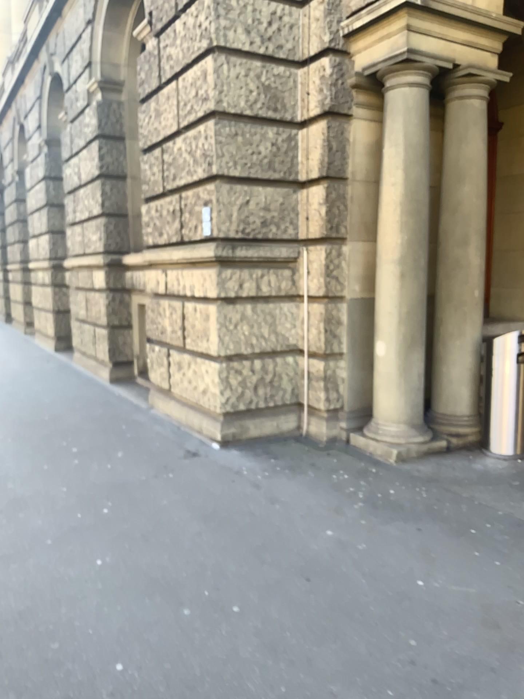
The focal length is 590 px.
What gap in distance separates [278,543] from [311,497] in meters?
0.71

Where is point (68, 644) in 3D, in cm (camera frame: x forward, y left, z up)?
(242, 79, -125)

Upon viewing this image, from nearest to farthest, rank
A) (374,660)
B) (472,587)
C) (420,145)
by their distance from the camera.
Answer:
(374,660) < (472,587) < (420,145)

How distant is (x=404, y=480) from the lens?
4242mm

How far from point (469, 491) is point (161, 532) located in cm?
210

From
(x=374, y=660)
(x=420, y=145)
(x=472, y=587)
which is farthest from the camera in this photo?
(x=420, y=145)

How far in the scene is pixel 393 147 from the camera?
461 centimetres

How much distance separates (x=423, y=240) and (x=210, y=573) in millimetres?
3111

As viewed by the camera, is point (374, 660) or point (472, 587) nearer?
point (374, 660)

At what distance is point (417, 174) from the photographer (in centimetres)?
464

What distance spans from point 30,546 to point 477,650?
2.34 m

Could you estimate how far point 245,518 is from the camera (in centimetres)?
364

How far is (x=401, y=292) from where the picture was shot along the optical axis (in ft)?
15.4

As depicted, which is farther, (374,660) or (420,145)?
(420,145)

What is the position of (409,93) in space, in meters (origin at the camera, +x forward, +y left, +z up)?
(4.57, -1.15, 1.93)

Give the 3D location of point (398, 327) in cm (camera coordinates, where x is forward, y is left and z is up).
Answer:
(472, -110, 11)

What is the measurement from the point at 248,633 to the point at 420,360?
302 cm

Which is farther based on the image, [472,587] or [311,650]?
[472,587]

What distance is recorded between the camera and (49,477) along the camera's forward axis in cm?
428

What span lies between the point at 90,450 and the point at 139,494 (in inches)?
42.2

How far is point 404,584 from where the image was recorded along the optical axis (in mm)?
2881

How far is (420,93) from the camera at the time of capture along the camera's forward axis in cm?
462

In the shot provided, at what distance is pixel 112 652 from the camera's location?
237 centimetres
